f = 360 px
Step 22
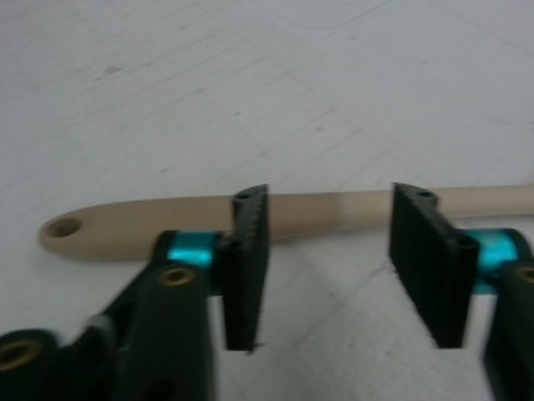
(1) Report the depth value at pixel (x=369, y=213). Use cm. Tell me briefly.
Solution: Close to 14.8 cm.
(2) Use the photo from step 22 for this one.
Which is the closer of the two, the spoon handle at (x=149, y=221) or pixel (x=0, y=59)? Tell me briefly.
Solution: That would be the spoon handle at (x=149, y=221).
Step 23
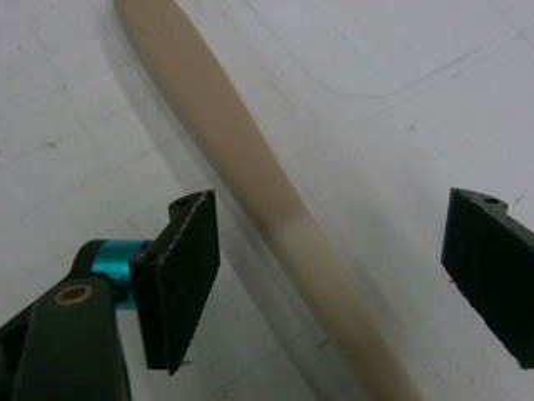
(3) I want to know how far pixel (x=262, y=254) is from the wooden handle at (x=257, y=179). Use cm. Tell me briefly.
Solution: 2.5 cm or so.
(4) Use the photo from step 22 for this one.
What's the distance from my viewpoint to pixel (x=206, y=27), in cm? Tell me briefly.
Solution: The depth is 24.0 cm.
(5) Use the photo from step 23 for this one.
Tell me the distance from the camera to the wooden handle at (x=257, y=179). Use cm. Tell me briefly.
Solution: I'd say 12.1 cm.
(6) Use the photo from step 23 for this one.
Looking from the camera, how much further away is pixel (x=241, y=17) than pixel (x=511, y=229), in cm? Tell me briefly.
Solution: Pixel (x=241, y=17) is 8.2 cm farther back.
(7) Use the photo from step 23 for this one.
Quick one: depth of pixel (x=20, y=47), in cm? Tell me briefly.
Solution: Close to 14.2 cm.
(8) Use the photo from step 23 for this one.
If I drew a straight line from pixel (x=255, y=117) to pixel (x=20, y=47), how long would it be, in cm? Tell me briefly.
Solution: About 9.2 cm apart.
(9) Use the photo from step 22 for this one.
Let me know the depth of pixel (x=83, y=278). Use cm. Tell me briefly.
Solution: It's about 14.8 cm away.
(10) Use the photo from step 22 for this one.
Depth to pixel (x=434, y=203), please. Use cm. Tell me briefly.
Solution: About 8.7 cm.
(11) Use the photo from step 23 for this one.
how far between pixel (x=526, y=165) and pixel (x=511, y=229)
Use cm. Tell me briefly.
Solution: Roughly 8.1 cm in a straight line.
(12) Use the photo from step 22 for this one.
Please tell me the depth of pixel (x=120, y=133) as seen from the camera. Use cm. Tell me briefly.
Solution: It's roughly 19.0 cm from the lens.
